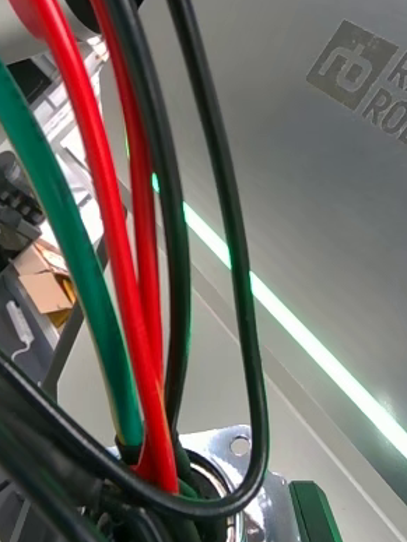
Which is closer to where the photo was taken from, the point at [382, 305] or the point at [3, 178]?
point at [382, 305]
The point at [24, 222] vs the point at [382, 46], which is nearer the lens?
point at [382, 46]
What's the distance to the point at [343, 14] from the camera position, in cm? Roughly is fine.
13
